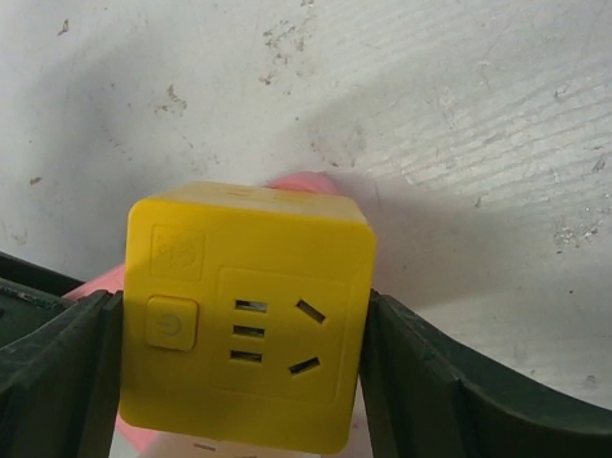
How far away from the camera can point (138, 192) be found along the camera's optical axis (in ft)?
0.921

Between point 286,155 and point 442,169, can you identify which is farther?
point 286,155

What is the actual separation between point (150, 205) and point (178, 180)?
140 mm

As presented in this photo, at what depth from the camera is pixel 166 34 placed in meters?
0.261

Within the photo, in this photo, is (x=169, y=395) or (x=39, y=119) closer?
(x=169, y=395)

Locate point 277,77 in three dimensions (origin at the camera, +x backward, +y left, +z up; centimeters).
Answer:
(-23.0, 1.2, 6.2)

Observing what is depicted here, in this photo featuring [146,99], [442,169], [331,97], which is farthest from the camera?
[146,99]

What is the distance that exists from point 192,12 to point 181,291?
16.8cm

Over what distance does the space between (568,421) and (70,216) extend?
299 millimetres

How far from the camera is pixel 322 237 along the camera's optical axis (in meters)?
0.128

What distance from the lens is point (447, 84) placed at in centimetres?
19.5

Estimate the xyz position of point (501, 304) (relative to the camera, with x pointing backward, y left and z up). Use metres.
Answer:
(-0.192, -0.064, -0.025)

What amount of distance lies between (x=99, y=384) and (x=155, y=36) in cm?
19.8

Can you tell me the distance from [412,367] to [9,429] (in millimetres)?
66

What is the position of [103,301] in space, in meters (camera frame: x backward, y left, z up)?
(-0.127, 0.047, -0.017)

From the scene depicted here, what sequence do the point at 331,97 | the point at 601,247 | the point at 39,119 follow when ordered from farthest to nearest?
the point at 39,119 → the point at 331,97 → the point at 601,247

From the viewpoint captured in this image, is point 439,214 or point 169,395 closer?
point 169,395

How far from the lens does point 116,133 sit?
0.286 metres

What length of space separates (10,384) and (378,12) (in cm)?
17.7

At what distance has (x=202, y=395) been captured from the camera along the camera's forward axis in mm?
133

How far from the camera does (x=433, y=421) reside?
0.091 meters

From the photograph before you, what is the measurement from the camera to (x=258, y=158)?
0.784 feet

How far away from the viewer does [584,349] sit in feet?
0.590
